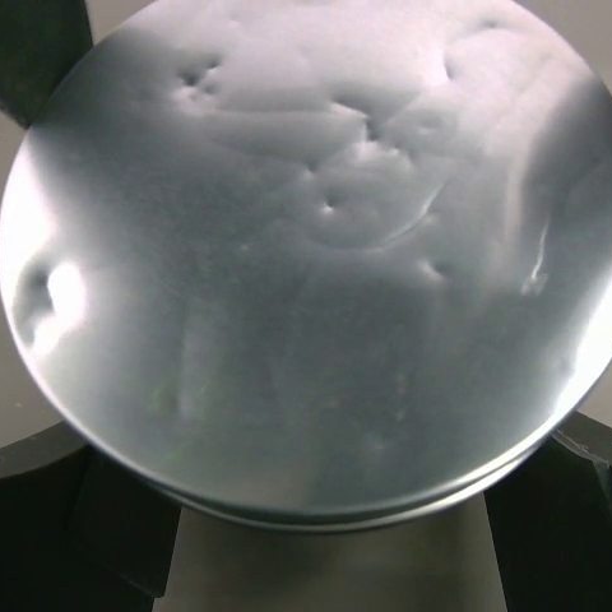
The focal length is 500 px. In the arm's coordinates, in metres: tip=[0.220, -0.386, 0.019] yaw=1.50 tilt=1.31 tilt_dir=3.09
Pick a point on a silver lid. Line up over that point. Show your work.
Silver lid: pixel (321, 245)
Spot straight below the gripper: (333, 370)
Offset right in the image ≈ 0.004 m
Offset up in the image ≈ -0.012 m (measured parallel to the ground, though from here the point appears above the landing spot)
Image right, in the arm's axes = (cos(yaw), sin(yaw)) = (cos(1.50), sin(1.50)) = (0.071, 0.997)
Image up, in the arm's axes = (-sin(yaw), cos(yaw)) = (-0.997, 0.071)
Move = offset right × image right + offset up × image up = 0.004 × (0.071, 0.997) + (-0.012) × (-0.997, 0.071) = (0.012, 0.003) m
Target = tip + move = (0.220, -0.386) + (0.012, 0.003) = (0.232, -0.383) m
Length of the move = √(0.012² + 0.003²) = 0.012 m
Lined up before the move (within 0.02 m)? 0.012 < 0.02, so yes
